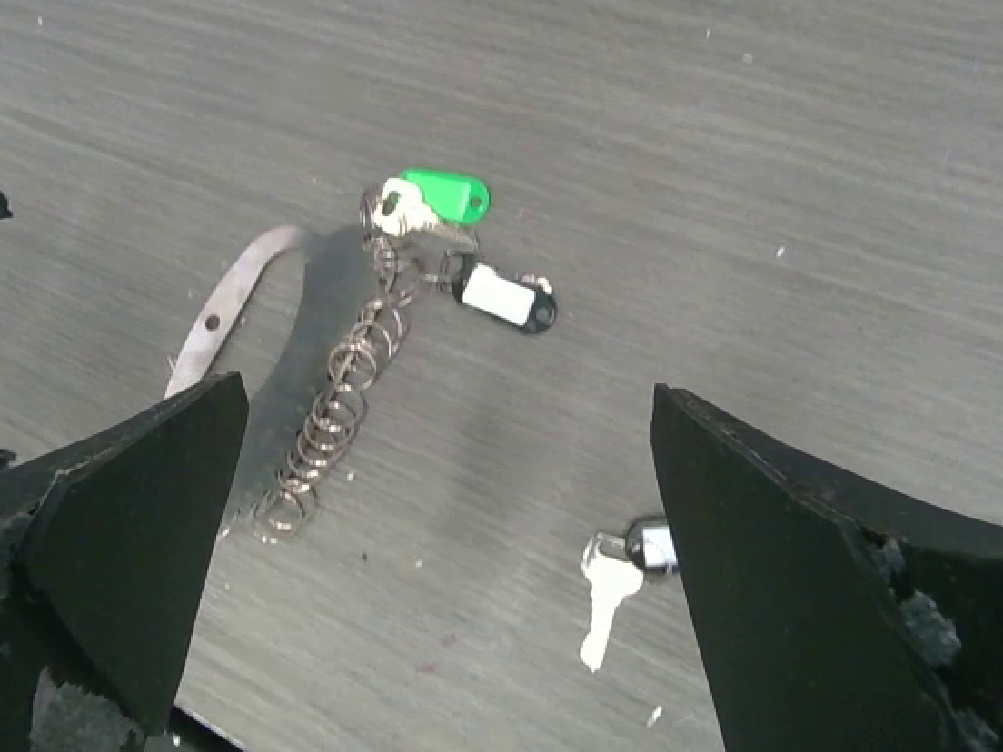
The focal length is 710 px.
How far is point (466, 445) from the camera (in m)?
0.31
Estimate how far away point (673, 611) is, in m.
0.28
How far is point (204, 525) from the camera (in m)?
0.13
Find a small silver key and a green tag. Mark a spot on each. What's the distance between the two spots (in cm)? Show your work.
Small silver key: at (404, 215), depth ≈ 33.7 cm
Green tag: at (456, 197), depth ≈ 33.2 cm
Gap across the image ≈ 2.6 cm
Depth gap = 33.7 − 33.2 = 0.5 cm
Straight-line distance = √(gap across the image² + depth gap²) = √(2.6² + 0.5²) = 2.6 cm
